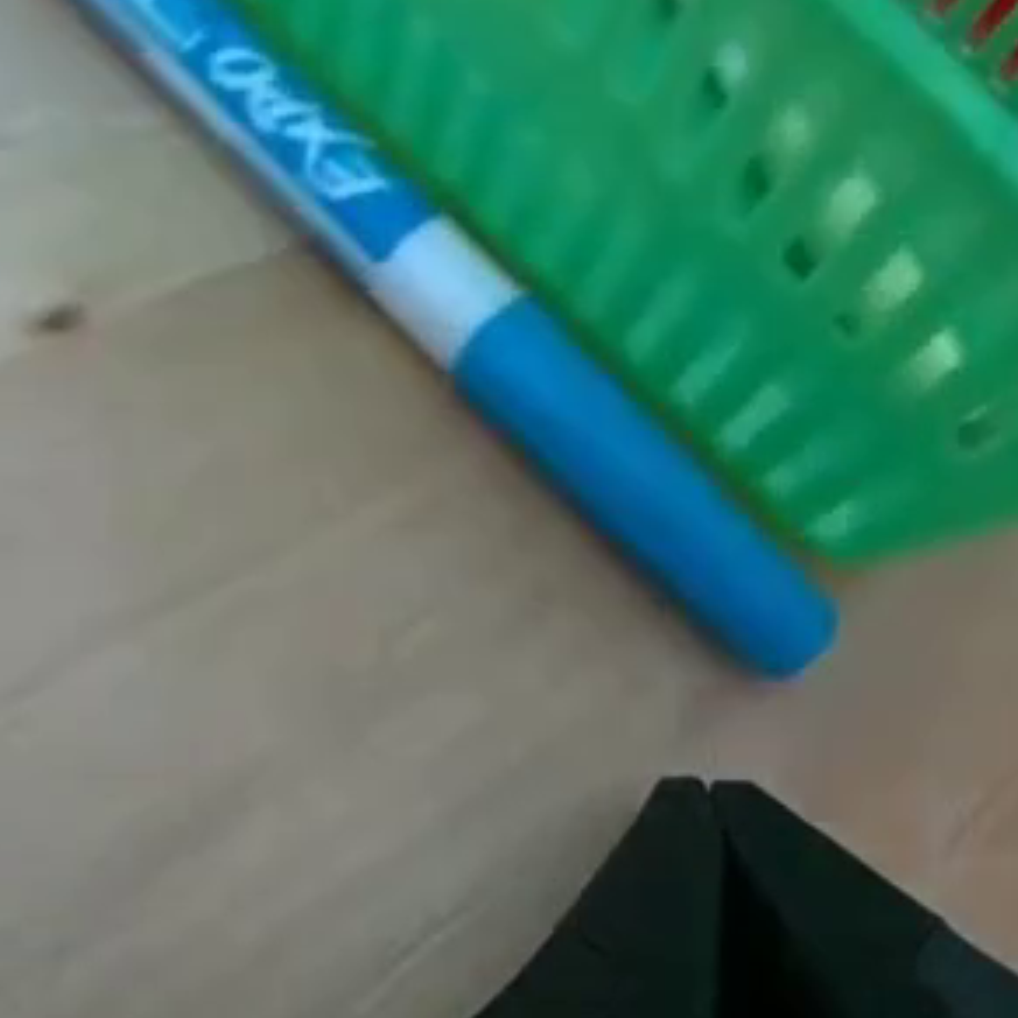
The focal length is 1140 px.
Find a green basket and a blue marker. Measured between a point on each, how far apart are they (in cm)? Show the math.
Green basket: at (995, 243), depth: about 8.2 cm
Blue marker: at (536, 386), depth: about 11.5 cm
Difference across the image: about 3.5 cm
Depth difference = 11.5 - 8.2 = 3.3 cm
Total distance = sqrt(difference across the image^2 + depth difference^2) = sqrt(3.5^2 + 3.3^2) = 4.8 cm
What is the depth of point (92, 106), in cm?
11.2
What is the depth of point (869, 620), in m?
0.132
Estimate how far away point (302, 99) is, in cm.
11.5
